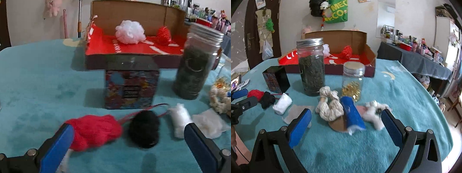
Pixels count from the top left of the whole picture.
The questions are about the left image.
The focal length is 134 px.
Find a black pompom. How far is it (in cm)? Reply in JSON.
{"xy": [144, 128], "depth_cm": 14.1}
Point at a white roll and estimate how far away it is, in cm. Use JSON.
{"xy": [179, 119], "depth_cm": 16.3}
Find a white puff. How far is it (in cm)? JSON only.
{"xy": [130, 31], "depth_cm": 37.4}
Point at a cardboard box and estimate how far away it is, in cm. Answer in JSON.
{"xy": [135, 43], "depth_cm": 41.3}
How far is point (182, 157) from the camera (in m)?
0.13
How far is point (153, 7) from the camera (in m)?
0.44
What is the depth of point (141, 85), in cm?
17.2
